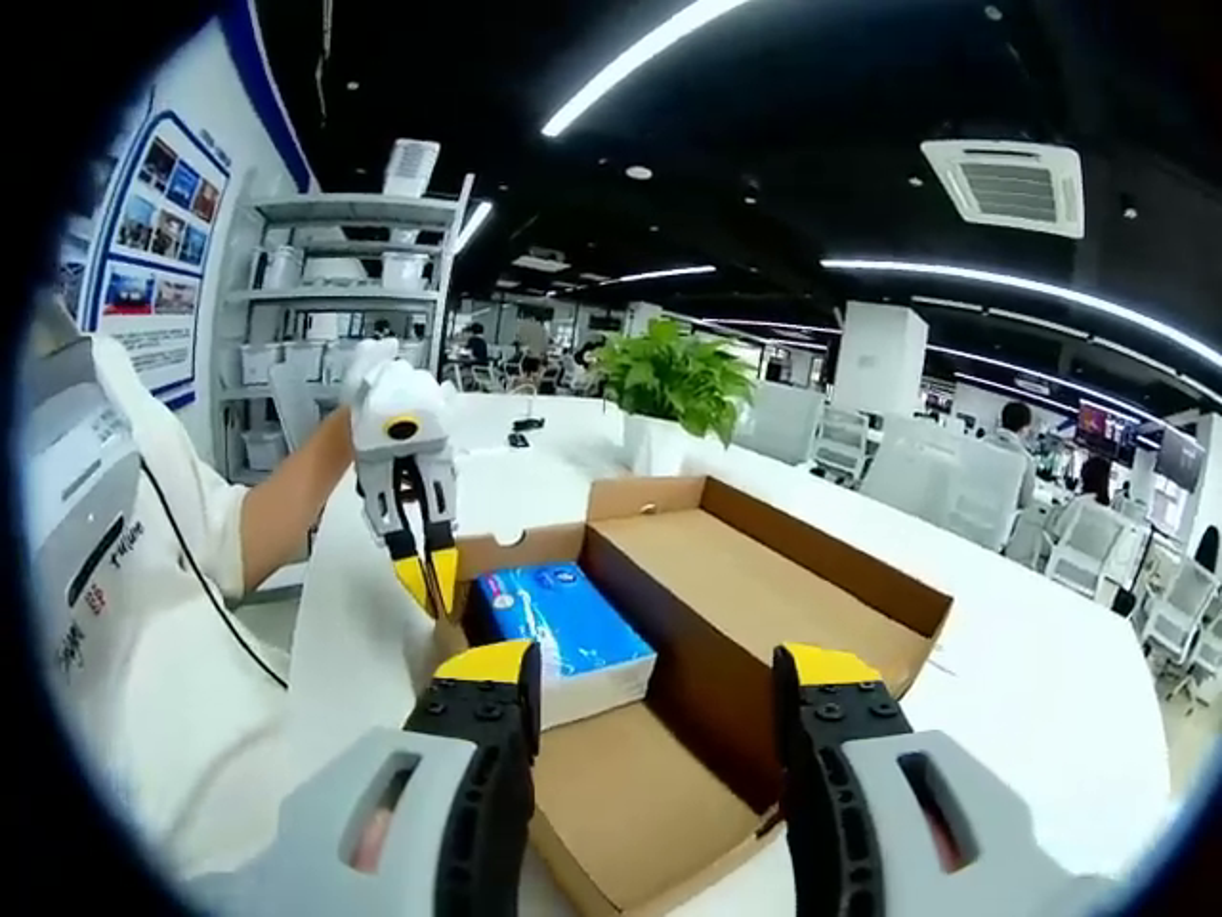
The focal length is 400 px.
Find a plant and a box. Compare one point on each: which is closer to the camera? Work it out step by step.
Plant: pixel (669, 373), depth ~ 79.5 cm
Box: pixel (545, 602), depth ~ 29.3 cm
Depths: 29.3 < 79.5
Closer to the camera: box
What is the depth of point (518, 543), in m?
0.33
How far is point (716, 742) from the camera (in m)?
0.23
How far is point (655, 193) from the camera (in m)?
3.08
